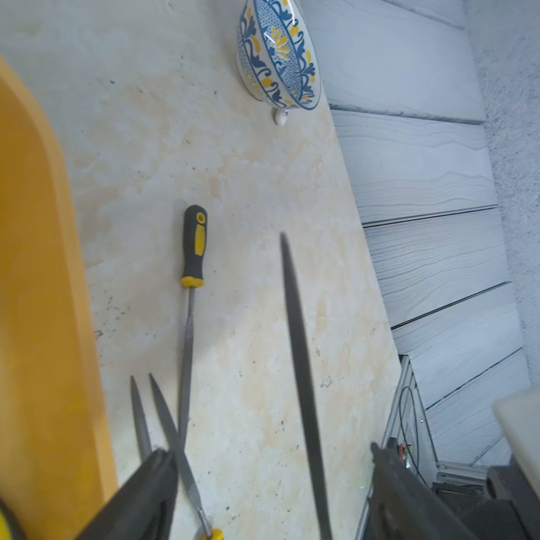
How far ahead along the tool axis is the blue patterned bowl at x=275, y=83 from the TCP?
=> Looking down the gripper's axis, the fingertips are behind the blue patterned bowl at x=275, y=83 by 290 millimetres.
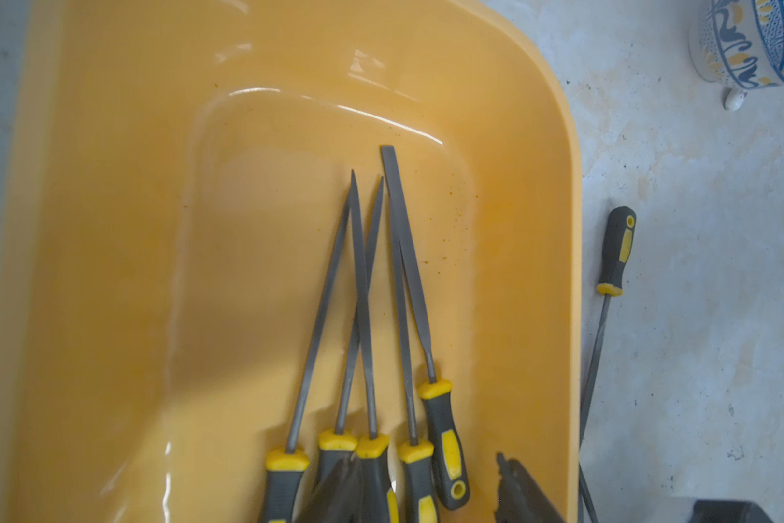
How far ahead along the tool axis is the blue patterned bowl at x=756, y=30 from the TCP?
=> Looking down the gripper's axis, the fingertips are behind the blue patterned bowl at x=756, y=30 by 229 millimetres.
